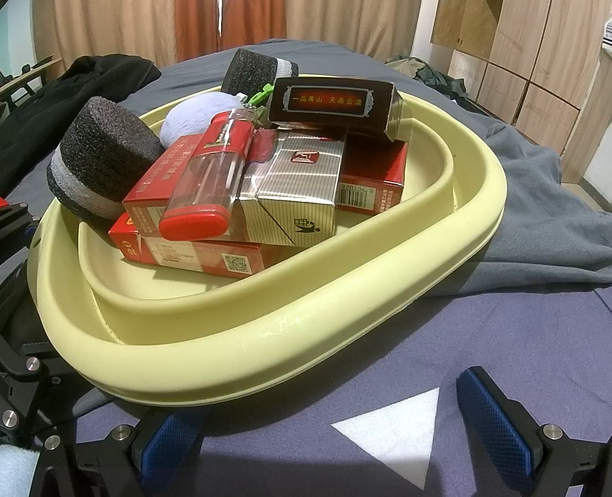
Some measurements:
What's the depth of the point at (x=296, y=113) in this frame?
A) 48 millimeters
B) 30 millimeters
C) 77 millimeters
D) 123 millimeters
D
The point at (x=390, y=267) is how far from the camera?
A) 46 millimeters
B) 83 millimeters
B
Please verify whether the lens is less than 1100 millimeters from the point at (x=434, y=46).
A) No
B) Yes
A
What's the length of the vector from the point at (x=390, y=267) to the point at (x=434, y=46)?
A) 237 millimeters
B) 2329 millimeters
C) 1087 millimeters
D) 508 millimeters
B
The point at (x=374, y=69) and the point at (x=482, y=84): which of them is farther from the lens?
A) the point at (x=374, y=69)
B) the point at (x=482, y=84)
B
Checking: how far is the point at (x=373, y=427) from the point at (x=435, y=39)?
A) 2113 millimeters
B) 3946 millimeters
A
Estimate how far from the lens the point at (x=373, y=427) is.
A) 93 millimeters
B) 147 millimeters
A
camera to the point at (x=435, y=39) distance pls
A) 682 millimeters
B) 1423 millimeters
B
